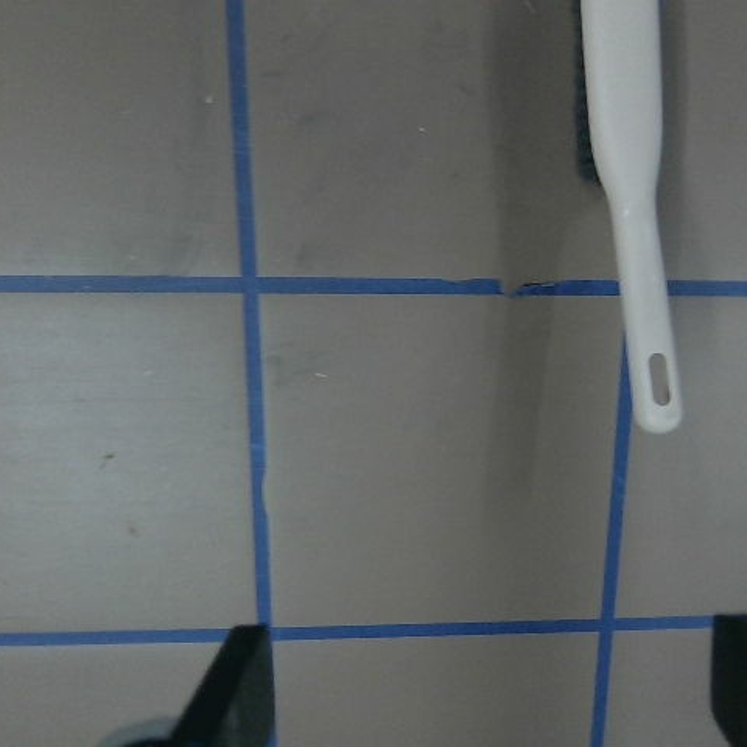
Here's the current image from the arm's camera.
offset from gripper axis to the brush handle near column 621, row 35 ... Right: 8.2 centimeters and up: 20.9 centimeters.
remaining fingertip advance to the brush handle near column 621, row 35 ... 23.1 centimeters.
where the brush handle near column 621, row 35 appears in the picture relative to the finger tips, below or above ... Above.
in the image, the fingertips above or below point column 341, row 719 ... Above.
